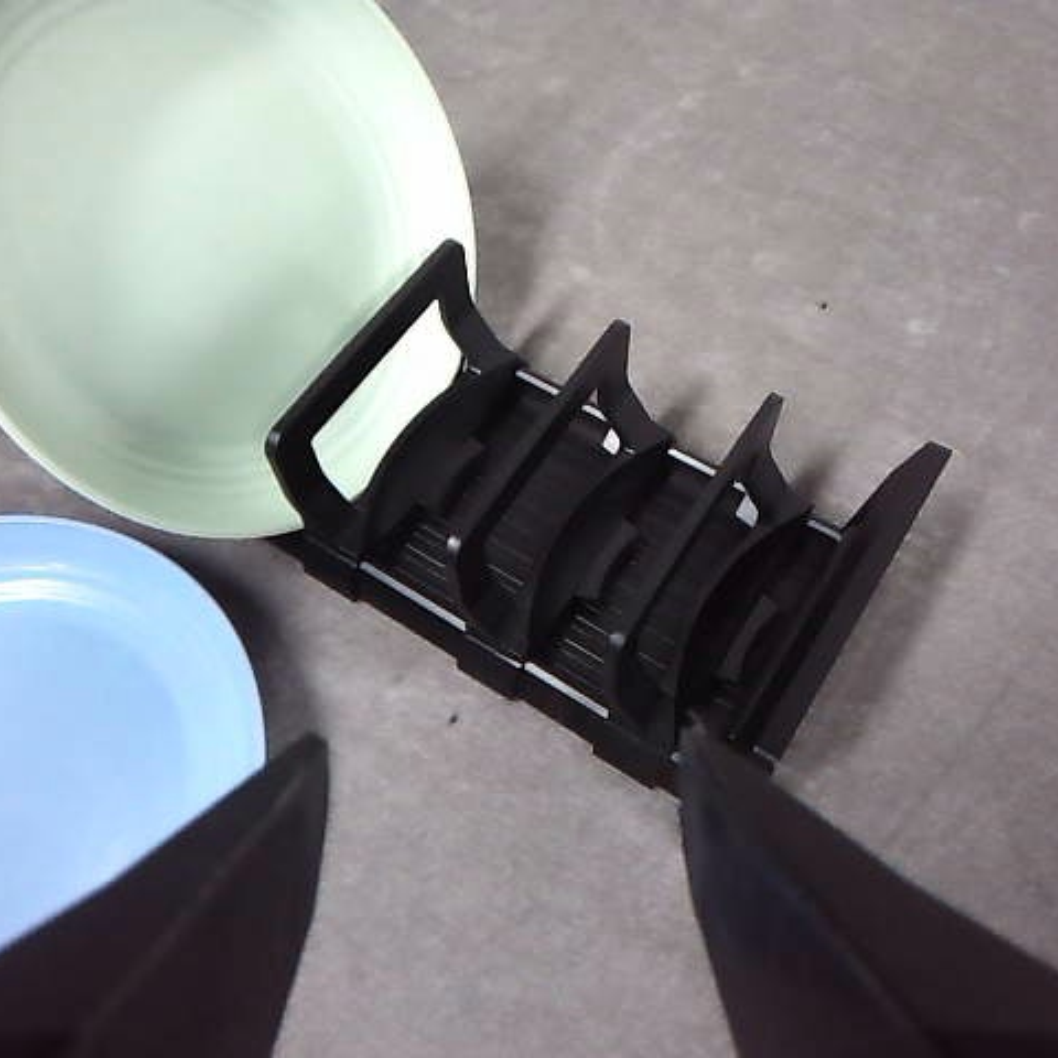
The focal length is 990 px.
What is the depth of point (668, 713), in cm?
31.5
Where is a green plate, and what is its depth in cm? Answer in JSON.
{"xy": [168, 199], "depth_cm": 33.3}
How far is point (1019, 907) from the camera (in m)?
0.312
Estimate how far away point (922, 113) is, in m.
0.488
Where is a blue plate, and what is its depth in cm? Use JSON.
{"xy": [18, 695], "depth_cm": 34.5}
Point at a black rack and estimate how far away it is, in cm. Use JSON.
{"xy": [660, 567], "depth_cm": 28.5}
